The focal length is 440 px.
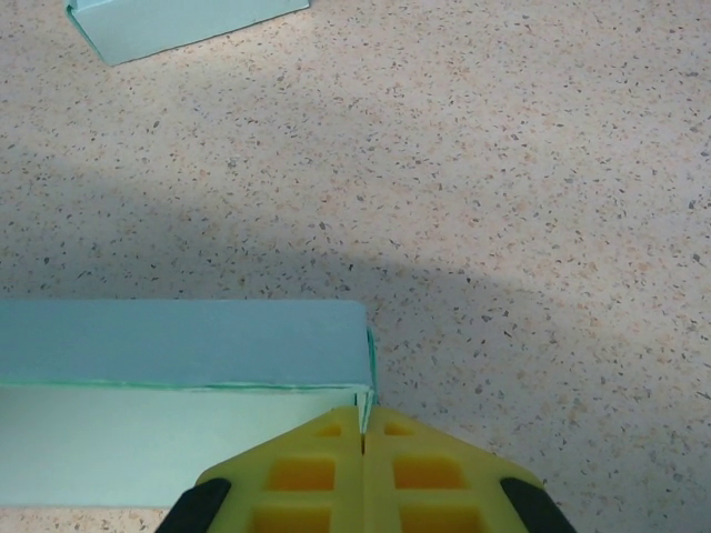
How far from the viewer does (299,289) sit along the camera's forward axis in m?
0.223

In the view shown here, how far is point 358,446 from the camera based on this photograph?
0.072m

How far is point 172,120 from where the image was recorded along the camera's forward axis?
0.911ft

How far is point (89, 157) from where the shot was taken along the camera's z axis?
0.886 feet

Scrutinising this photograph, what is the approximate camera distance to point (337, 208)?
24.1cm

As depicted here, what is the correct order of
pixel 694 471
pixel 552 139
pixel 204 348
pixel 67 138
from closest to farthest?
pixel 204 348 → pixel 694 471 → pixel 552 139 → pixel 67 138

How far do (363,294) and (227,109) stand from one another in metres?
0.157

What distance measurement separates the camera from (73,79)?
301 millimetres

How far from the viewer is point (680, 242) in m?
0.219

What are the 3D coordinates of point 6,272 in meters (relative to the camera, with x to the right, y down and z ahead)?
(-0.195, 0.001, 0.239)

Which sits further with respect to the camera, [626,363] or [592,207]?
[592,207]

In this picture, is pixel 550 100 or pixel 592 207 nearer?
pixel 592 207

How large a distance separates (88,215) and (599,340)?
28.2 centimetres

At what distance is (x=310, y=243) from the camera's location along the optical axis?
0.233 m

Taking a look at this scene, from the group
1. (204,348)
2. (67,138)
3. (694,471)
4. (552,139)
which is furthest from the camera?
(67,138)

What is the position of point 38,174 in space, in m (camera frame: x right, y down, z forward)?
(-0.198, -0.060, 0.267)

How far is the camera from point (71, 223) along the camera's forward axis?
0.250 meters

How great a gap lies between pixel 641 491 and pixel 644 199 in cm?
14.5

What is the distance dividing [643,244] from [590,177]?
0.046 meters

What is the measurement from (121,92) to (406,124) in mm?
194

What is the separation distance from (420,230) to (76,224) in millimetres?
197

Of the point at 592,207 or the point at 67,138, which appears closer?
the point at 592,207

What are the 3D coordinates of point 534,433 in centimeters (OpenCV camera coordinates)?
(7.7, 7.0, 18.7)
